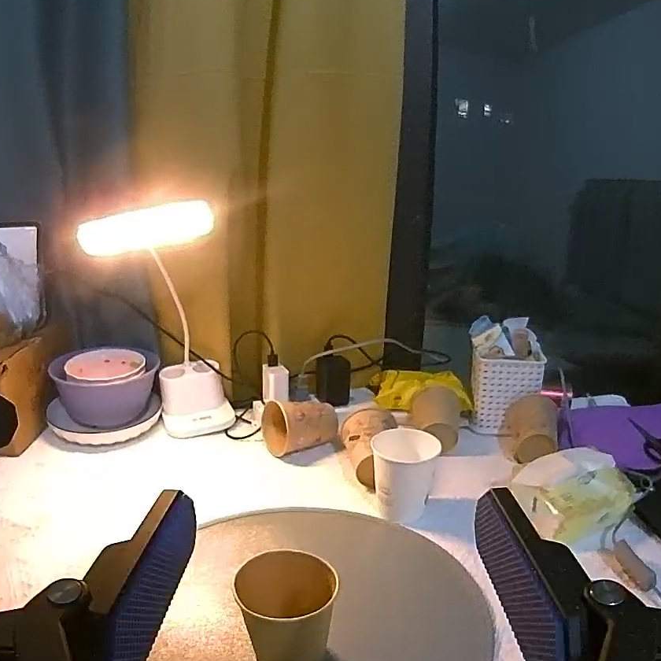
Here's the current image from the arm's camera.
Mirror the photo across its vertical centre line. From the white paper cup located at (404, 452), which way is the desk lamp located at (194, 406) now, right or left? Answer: right
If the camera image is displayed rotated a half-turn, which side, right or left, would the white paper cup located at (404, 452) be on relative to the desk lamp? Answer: left
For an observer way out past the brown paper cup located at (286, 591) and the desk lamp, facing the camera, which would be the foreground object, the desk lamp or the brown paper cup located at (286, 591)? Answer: the desk lamp
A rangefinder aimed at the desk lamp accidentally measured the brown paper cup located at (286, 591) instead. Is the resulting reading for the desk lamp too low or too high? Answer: too low
